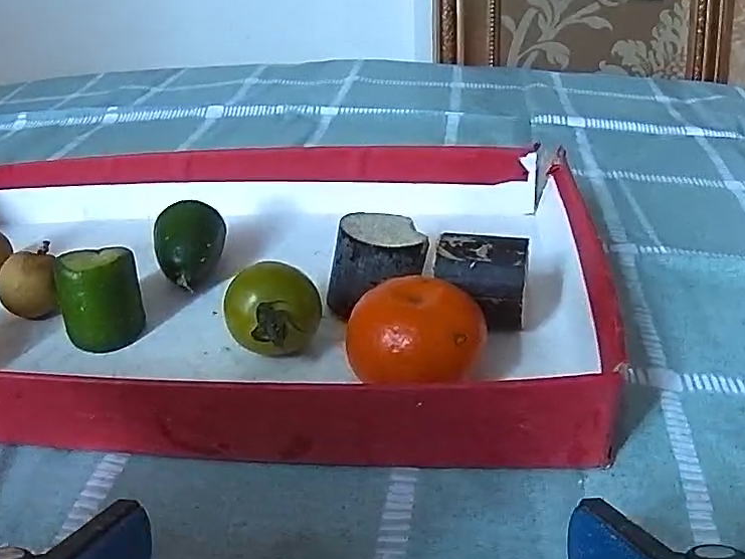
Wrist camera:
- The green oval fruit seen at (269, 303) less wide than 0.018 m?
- Nope
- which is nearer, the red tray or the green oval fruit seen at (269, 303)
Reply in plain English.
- The red tray.
